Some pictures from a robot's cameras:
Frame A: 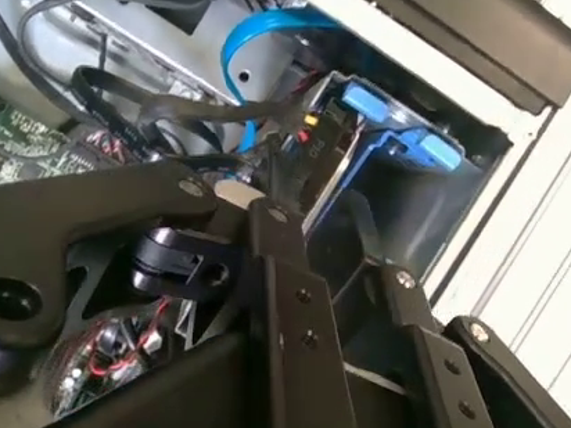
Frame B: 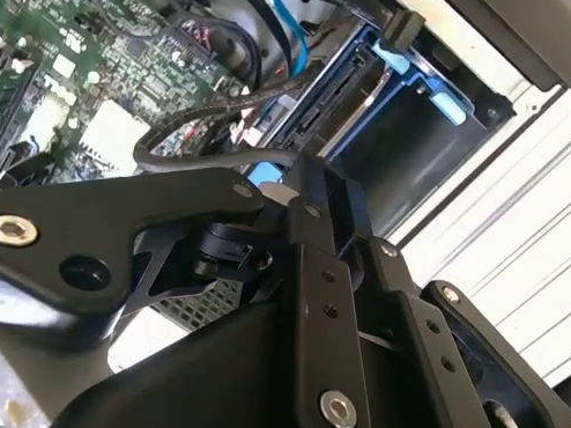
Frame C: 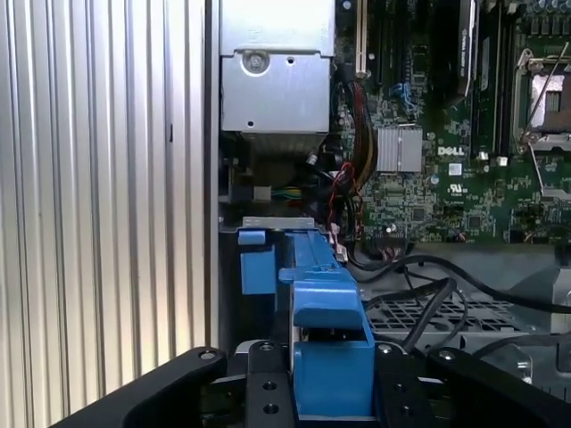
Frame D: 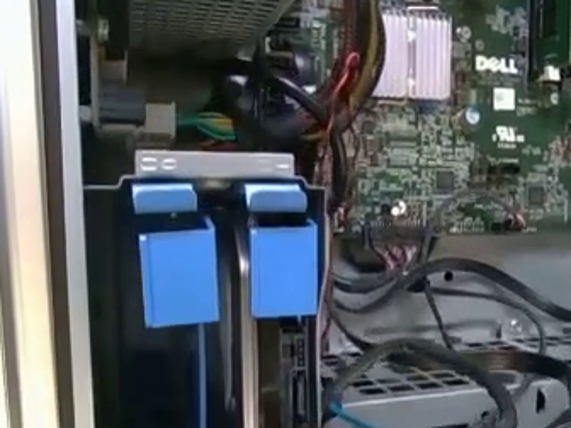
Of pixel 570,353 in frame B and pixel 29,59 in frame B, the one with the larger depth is pixel 570,353 in frame B.
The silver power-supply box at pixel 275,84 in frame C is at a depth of 20.3 centimetres.
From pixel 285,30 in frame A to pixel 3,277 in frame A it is 14.6 centimetres.
